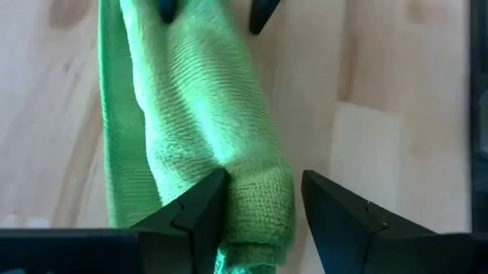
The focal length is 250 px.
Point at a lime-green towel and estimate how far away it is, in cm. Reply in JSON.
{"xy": [188, 125], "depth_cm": 11.2}
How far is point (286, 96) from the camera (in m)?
0.139
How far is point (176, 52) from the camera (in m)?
0.122
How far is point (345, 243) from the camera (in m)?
0.070
